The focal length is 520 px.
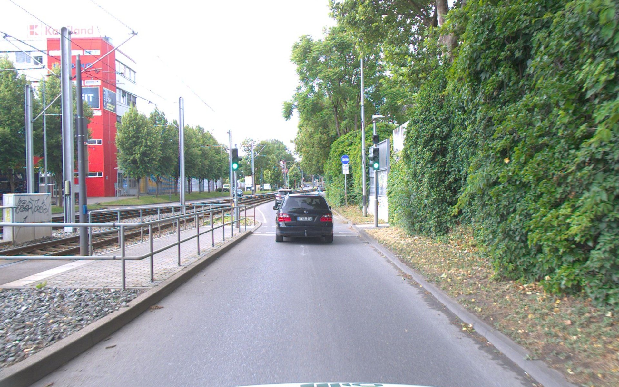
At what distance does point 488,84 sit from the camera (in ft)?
25.1

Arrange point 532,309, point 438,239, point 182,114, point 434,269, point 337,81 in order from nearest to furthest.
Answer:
1. point 532,309
2. point 434,269
3. point 438,239
4. point 182,114
5. point 337,81

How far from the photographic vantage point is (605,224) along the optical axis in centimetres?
500

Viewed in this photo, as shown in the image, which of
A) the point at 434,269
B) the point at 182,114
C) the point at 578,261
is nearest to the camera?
the point at 578,261

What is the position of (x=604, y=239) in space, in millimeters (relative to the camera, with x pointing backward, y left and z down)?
(-5024, -2801, 448)

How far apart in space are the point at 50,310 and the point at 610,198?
5.98 metres

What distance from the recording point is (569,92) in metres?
4.98

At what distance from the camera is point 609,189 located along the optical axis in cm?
467

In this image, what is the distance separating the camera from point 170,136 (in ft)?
258

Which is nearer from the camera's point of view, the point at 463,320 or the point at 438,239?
the point at 463,320

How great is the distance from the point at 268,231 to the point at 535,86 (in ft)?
50.7

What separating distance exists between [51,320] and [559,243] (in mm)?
5610

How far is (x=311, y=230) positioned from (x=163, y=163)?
68335 millimetres

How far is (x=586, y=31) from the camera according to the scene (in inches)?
183

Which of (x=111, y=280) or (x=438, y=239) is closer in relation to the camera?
(x=111, y=280)

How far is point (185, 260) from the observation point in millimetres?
10791

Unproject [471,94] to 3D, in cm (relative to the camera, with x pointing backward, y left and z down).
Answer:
(-848, -255, -148)

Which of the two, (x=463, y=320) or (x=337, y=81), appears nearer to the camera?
(x=463, y=320)

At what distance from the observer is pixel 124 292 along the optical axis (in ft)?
23.9

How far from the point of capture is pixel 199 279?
9.23 metres

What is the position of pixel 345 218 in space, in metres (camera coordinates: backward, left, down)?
(-27.61, -1.65, 1.43)

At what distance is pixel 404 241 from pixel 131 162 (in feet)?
201

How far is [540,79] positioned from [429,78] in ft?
30.4
